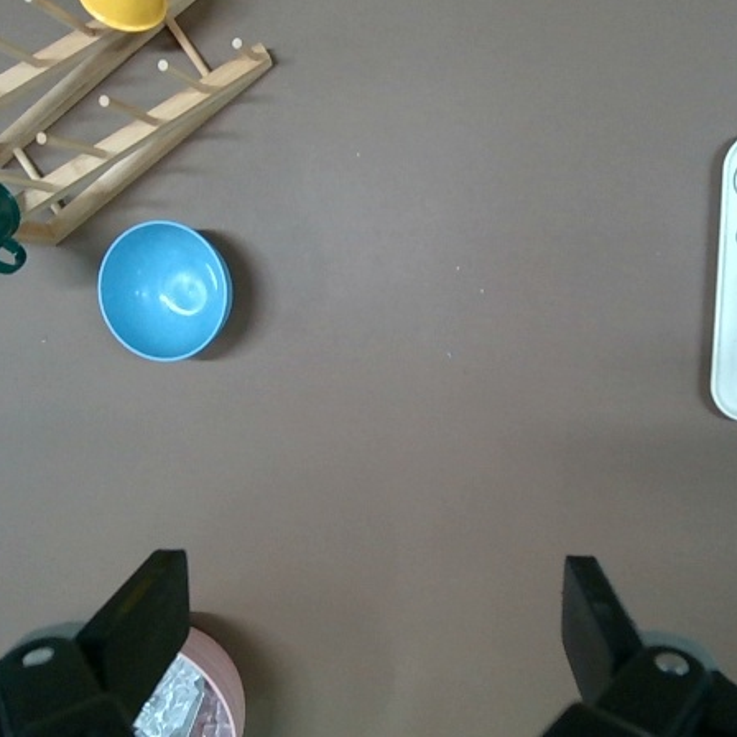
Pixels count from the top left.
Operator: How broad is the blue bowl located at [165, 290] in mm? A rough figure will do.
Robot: It's about 133 mm across.
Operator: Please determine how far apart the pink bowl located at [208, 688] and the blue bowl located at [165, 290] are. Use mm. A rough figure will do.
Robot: Around 407 mm, point to point.
